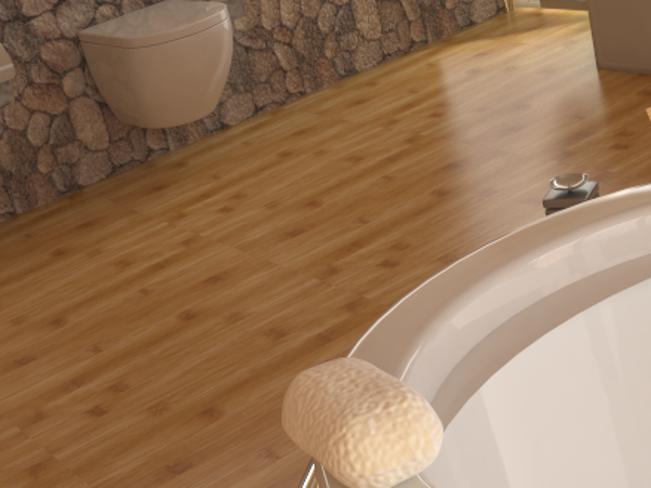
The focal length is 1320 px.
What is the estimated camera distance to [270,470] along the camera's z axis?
8.25 feet

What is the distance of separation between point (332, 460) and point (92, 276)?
2.75m

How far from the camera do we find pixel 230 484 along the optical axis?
8.21 feet

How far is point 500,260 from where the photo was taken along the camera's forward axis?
1452 mm

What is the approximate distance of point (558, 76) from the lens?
444 cm

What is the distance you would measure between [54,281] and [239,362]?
985 millimetres

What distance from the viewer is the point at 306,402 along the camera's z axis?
1113 millimetres

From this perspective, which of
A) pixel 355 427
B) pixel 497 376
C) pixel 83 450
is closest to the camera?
pixel 355 427

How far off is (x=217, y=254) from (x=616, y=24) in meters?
1.56

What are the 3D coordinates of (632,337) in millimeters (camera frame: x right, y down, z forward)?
(356, 108, 1515)

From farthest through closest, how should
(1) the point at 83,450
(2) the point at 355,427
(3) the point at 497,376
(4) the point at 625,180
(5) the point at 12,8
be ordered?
(5) the point at 12,8, (4) the point at 625,180, (1) the point at 83,450, (3) the point at 497,376, (2) the point at 355,427

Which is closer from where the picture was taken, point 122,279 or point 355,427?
point 355,427

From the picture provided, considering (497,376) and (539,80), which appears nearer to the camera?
(497,376)

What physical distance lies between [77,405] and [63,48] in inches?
69.4

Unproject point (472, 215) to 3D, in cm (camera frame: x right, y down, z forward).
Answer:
(39, -7, 347)

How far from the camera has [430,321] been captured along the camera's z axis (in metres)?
1.35

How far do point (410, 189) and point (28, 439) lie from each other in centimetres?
139

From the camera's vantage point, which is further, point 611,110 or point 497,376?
point 611,110

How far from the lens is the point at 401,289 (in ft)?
10.3

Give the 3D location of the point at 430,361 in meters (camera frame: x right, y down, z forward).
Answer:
(0.11, 0.12, 1.32)

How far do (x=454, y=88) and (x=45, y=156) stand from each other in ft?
4.66

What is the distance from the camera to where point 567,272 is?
4.83ft

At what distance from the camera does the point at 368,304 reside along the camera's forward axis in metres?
3.11
